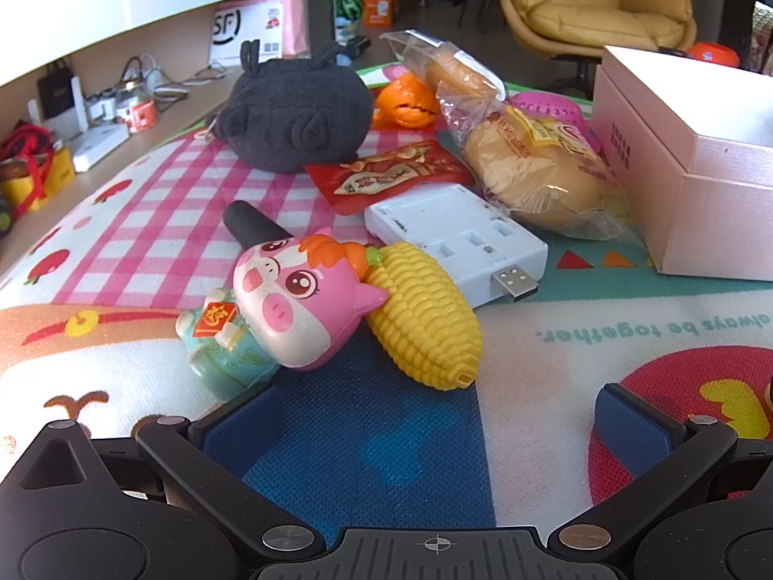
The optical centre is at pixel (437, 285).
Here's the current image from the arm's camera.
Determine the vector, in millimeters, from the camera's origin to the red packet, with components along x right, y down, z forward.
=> (-25, -47, 251)
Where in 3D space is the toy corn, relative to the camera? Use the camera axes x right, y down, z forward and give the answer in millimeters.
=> (-3, 16, 153)
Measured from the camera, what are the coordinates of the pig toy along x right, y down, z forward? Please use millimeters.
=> (-42, 8, 146)
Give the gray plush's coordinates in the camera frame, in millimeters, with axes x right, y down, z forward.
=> (-77, -85, 256)
